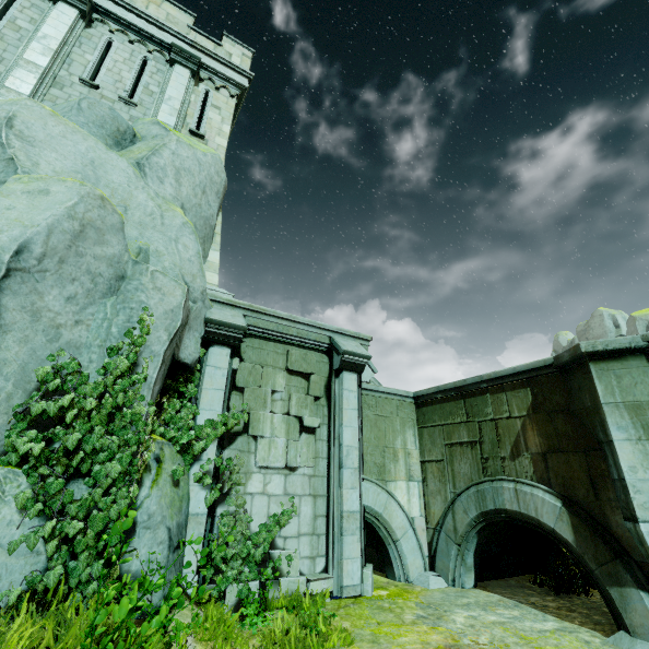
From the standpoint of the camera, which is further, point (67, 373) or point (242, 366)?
point (242, 366)

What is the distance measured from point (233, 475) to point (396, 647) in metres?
3.93

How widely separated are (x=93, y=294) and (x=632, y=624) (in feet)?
32.7

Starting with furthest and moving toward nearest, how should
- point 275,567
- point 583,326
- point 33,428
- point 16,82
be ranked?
point 583,326
point 16,82
point 275,567
point 33,428

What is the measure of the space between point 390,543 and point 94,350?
27.1ft

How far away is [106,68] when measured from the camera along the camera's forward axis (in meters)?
9.70

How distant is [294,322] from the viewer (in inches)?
360

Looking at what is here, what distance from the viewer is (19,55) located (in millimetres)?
8390

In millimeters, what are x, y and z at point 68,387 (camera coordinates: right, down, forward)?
(-3249, 792, 4394)

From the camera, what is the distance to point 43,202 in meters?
4.75

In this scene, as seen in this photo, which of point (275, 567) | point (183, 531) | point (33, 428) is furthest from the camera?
point (275, 567)

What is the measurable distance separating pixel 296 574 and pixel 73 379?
588 cm

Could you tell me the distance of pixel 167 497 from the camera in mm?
5618

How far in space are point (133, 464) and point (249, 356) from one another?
13.2 feet

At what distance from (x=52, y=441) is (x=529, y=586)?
10.9m

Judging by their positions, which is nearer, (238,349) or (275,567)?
(275,567)

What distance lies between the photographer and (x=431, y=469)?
1008 cm

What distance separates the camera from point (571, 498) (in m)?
7.04

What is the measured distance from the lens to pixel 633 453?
6154 millimetres

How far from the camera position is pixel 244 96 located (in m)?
12.5

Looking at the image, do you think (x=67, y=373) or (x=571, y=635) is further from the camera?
(x=571, y=635)

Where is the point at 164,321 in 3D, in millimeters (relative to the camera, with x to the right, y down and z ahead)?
(-2657, -50, 5746)

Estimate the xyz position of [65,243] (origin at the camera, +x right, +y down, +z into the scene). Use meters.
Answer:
(-3.61, -1.13, 4.77)
